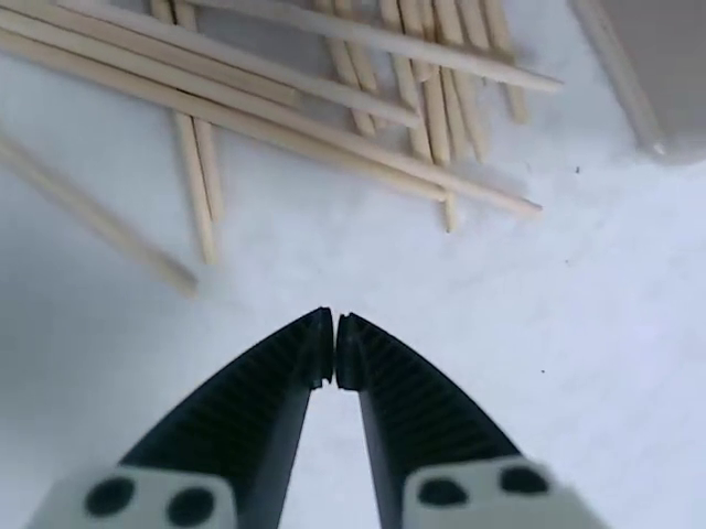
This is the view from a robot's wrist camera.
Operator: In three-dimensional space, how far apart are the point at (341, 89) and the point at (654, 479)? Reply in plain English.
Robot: A straight line from the point at (341, 89) to the point at (654, 479) would be 7.8 inches long.
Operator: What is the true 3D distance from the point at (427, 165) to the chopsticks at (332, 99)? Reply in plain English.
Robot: Going straight from the point at (427, 165) to the chopsticks at (332, 99) covers 1.4 inches.
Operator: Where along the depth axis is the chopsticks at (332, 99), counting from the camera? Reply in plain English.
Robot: By my estimate, the chopsticks at (332, 99) are 6.0 inches from the camera.
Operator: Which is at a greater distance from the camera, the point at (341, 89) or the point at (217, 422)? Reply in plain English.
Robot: Given the point at (341, 89) and the point at (217, 422), the farther one from the lens is the point at (341, 89).
